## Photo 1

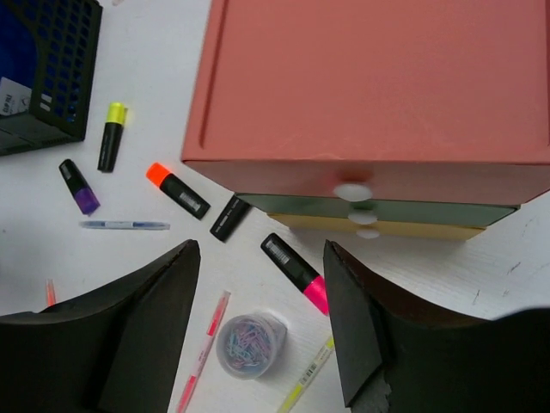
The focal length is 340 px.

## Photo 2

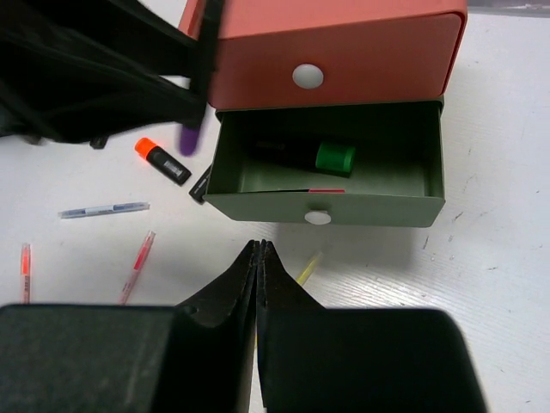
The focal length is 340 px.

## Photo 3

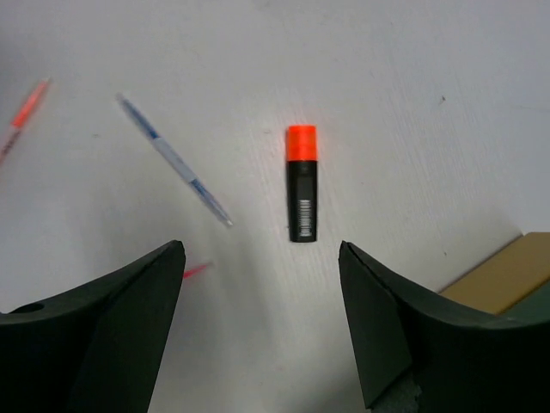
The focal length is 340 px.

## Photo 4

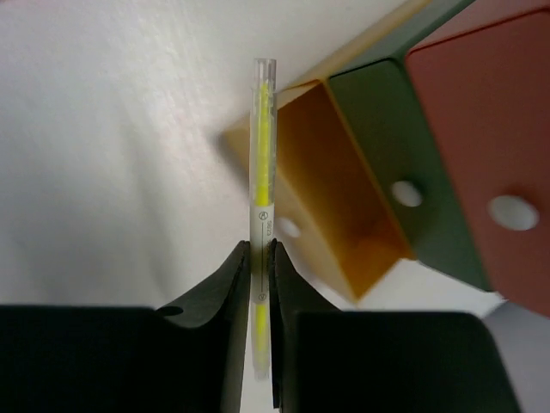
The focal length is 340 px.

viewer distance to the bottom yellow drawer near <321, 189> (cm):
33.6
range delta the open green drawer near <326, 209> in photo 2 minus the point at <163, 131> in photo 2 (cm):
-24.3
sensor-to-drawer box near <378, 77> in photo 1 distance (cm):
16.0
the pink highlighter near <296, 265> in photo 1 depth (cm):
36.3
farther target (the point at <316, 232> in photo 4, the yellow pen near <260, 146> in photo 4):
point at <316, 232> in photo 4
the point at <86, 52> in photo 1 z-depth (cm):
55.1
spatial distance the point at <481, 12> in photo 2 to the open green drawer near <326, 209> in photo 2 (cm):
38.3
